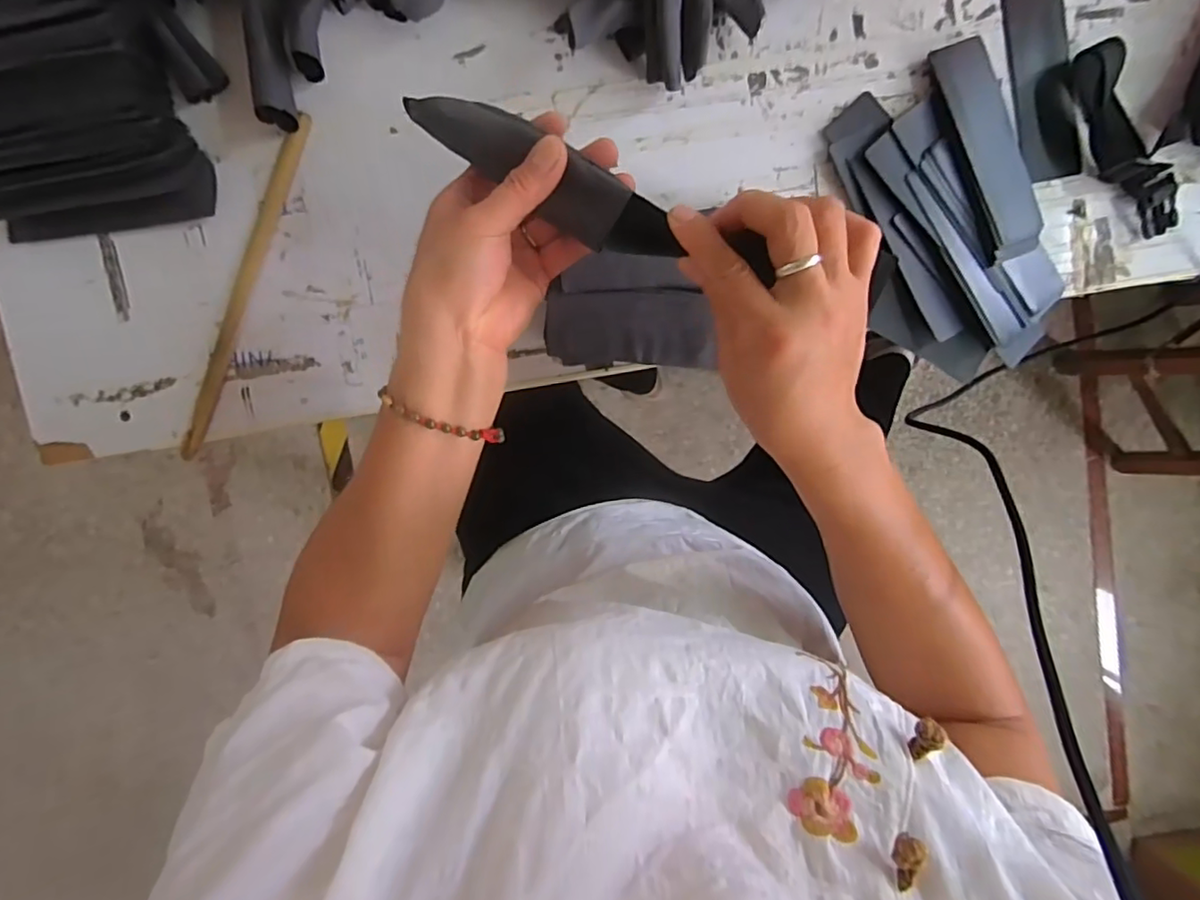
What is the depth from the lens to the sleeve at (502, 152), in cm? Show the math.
Opposite edges: (404, 98), (607, 237)
Physical size across the line of sight ≈ 13.3 cm
Size in the image = √((607 − 404)² + (237 − 98)²) = 246 px
Focal length ≈ 590 px
Distance = focal length × physical size / size in the image = 590 × 13.3 / 246 = 31.9 cm
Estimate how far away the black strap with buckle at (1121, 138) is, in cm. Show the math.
Opposite edges: (1087, 48), (1160, 235)
Physical size across the line of sight ≈ 14.9 cm
Size in the image = √((1160 − 1087)² + (235 − 48)²) = 201 px
Distance = focal length × physical size / size in the image = 590 × 14.9 / 201 = 43.7 cm
